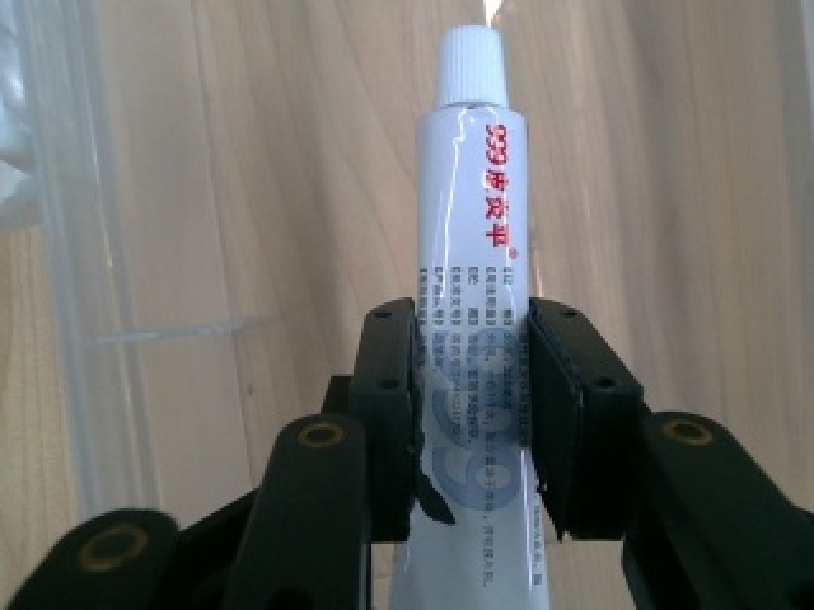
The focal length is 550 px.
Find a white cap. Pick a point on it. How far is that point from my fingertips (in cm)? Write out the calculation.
Where the fingertips would meet: at (467, 347), depth ~ 11.2 cm
White cap: at (471, 64), depth ~ 11.4 cm
Forward = object depth - fingertip depth = 11.4 - 11.2 = 0.2 cm
Right of the fingertips ~ 0.1 cm
Down from the fingertips ~ -5.8 cm
Total distance = sqrt(forward**2 + right**2 + down**2) = sqrt(0.2**2 + 0.1**2 + (-5.8)**2) = 5.8 cm
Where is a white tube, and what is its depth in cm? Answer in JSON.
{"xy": [476, 316], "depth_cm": 9.9}
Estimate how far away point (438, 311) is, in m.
0.10
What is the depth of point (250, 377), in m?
0.18
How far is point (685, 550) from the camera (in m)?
0.06
